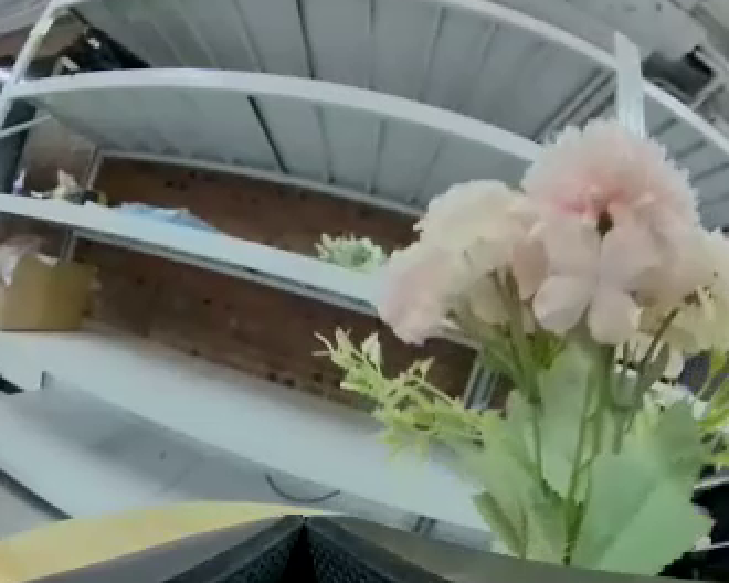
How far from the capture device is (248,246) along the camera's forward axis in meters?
0.708

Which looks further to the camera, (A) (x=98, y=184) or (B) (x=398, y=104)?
(A) (x=98, y=184)

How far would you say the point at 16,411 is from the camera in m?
0.839

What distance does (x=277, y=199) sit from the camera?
138.8 cm

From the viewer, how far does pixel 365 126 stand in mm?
910

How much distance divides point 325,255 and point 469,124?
45.3cm

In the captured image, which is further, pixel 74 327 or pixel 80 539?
pixel 74 327

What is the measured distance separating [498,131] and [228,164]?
104.5 cm

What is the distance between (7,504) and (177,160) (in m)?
1.527

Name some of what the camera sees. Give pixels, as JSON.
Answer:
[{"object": "flowers", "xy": [586, 244]}]

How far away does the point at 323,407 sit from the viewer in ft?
3.826

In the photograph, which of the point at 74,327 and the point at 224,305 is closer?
the point at 74,327

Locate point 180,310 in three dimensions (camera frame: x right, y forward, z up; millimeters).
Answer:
(-796, 1311, -62)

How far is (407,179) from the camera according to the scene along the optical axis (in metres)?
1.172

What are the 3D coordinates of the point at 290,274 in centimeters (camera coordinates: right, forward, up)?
(-15.6, 70.6, 3.8)

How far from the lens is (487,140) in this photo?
2.469 feet

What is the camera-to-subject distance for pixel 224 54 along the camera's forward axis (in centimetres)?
121.3

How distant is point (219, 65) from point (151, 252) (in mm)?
900
